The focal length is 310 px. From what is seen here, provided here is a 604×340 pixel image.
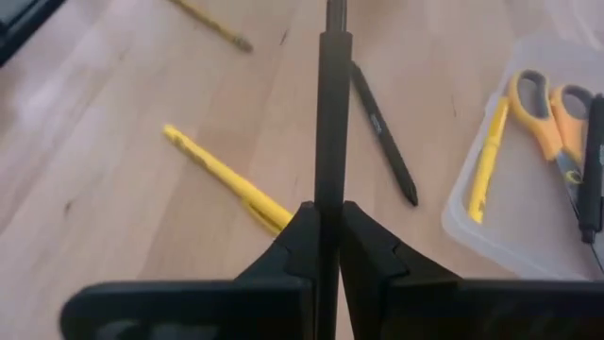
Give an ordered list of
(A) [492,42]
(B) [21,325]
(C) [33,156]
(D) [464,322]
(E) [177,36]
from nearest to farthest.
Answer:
(D) [464,322], (B) [21,325], (C) [33,156], (E) [177,36], (A) [492,42]

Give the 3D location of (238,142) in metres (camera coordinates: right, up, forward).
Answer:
(-0.049, 0.021, 0.235)

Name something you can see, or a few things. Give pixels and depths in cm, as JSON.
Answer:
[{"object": "black pen", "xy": [332, 123], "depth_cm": 8.4}]

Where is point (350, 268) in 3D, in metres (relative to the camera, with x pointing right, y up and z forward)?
(0.014, -0.028, 0.085)

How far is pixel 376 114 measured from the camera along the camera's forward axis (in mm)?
252

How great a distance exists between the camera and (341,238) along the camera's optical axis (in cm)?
9.2

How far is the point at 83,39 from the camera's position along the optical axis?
28.3cm

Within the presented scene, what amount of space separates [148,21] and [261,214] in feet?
0.79

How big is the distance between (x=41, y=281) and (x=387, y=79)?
29.4 cm

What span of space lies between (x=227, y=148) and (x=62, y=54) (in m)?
0.19

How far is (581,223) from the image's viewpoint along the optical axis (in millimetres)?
205

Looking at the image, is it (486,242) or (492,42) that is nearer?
(486,242)

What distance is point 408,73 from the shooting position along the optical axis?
28.6 centimetres

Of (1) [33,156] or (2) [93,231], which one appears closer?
(2) [93,231]

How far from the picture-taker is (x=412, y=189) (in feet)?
0.72

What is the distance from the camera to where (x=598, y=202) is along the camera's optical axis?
20.7 cm

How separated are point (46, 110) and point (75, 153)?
0.05 metres

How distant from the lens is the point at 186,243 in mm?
193
